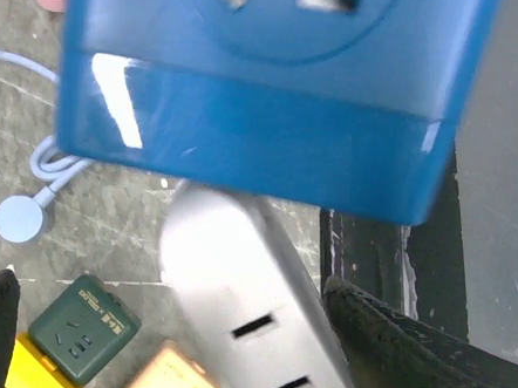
After rotating the frame by 180°, which direction from the grey-white strip, left or right, would you look to find the green block located at (83, 333)?
Options: right | left
right
In a re-render with exponential distance fog, which would show stronger contrast, the grey-white strip or the green block located at (83, 333)?
Options: the green block | the grey-white strip
the grey-white strip
Suppose I rotate this shot 90° counterclockwise to make it portrait. Will the grey-white strip sit lower or higher in the frame than the green block located at (83, 333)?
Options: lower | higher
higher
Were the two exactly the same model, which would appear tinier in this gripper's view, the green block located at (83, 333) or the grey-white strip?
Options: the green block | the grey-white strip
the green block
